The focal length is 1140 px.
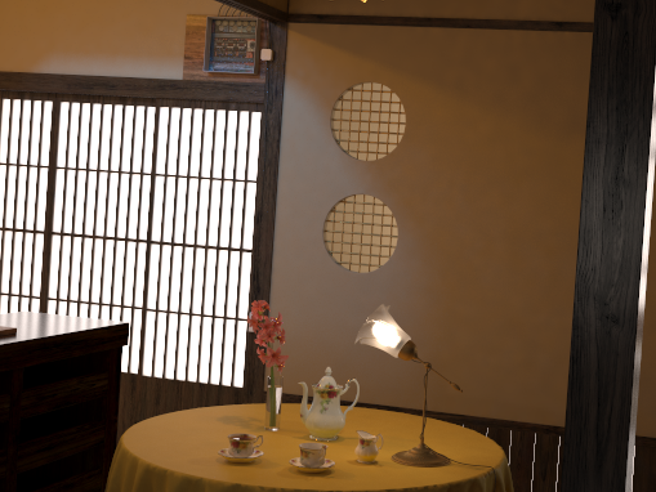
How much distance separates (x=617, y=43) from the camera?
179 cm

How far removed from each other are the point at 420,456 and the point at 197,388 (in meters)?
2.91

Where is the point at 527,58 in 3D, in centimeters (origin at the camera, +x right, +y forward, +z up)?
(102, 574, 96)

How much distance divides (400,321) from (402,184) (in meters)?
0.72

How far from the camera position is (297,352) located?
6.24 meters

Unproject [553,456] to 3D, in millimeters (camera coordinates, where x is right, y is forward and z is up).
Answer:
(1142, 5739, -1070)

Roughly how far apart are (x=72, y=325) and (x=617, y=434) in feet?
10.3

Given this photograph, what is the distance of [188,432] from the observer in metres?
4.06

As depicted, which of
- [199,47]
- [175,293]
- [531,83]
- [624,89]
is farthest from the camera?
[175,293]

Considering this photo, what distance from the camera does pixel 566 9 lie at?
5.66 meters

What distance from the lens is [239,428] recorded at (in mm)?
4161

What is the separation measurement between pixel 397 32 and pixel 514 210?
1.13 metres

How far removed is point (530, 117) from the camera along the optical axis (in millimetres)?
5739

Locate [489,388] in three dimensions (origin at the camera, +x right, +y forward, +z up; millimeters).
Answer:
(829, 5857, -734)

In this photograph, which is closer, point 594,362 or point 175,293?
point 594,362

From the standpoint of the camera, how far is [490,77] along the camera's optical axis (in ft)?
19.1

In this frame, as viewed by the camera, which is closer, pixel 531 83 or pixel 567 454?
pixel 567 454

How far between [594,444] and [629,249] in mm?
322

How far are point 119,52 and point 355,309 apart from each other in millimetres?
1999

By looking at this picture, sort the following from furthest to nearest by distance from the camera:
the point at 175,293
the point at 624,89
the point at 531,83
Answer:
the point at 175,293
the point at 531,83
the point at 624,89

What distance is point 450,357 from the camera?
233 inches

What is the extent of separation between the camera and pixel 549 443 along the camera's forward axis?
5744 mm

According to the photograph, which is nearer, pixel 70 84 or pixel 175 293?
pixel 70 84
